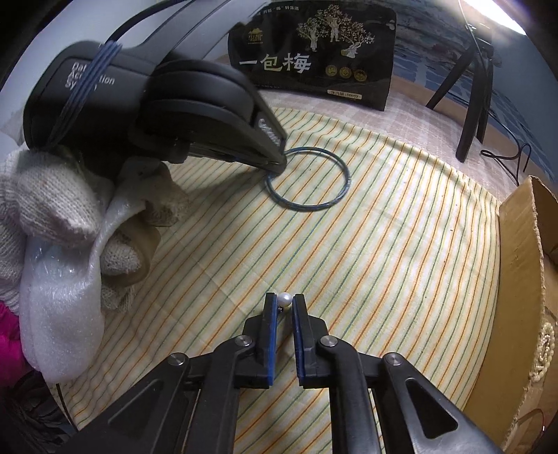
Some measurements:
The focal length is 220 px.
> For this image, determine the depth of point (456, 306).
Roughly 111 mm.
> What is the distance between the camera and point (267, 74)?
Roughly 245 mm.
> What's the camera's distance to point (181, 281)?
Roughly 146 mm.
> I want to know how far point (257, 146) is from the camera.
Roughly 82 mm.
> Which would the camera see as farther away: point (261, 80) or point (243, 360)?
Point (261, 80).
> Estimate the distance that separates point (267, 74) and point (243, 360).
Roughly 339 mm.
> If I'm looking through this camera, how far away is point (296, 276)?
Roughly 139 mm.
